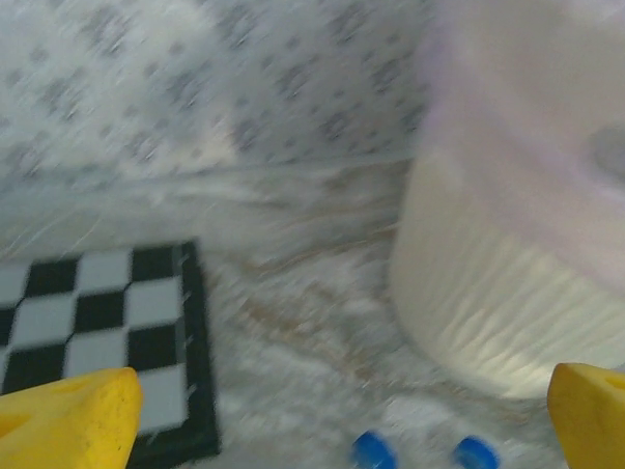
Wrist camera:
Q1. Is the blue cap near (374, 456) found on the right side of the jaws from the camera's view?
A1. yes

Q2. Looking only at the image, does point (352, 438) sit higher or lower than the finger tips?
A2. lower

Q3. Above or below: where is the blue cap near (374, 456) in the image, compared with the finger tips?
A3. below

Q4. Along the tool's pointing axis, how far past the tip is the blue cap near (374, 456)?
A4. 0.116 m

